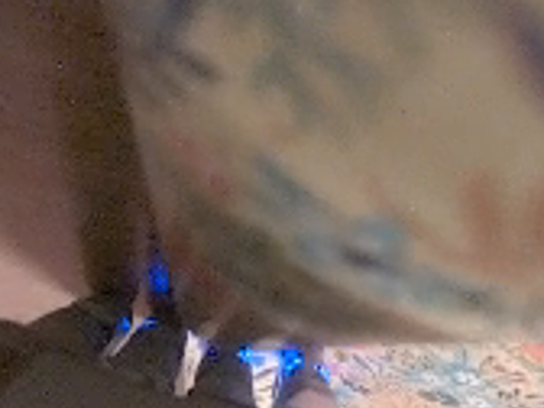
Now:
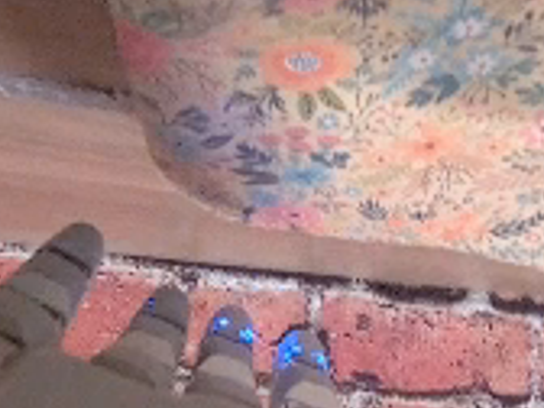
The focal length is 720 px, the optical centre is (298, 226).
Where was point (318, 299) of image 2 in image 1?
out of view
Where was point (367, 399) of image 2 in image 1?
out of view
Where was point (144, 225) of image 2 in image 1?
out of view
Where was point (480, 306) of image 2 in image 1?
out of view
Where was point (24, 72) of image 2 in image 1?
out of view
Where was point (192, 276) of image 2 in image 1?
out of view
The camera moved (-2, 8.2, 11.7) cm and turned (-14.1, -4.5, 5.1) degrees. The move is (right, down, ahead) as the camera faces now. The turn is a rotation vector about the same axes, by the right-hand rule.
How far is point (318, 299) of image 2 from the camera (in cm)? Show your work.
Same point in image 1: out of view, so can't triangulate
Depth ≈ 52.7 cm
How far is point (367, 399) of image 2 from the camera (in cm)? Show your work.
Same point in image 1: out of view, so can't triangulate
Depth ≈ 52.4 cm
